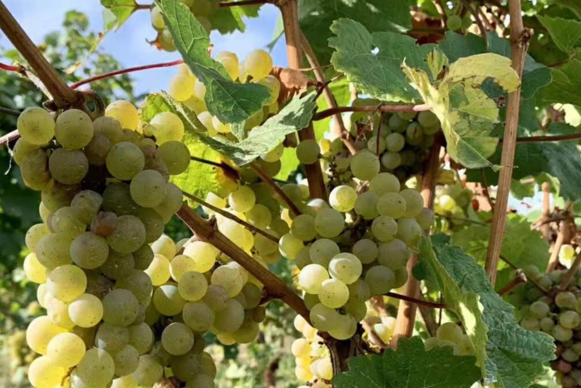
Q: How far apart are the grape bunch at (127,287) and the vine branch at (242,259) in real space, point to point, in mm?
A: 72 mm.
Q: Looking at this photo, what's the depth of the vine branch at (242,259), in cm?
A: 35.3 cm.
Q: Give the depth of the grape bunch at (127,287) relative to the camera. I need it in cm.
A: 29.9 cm.
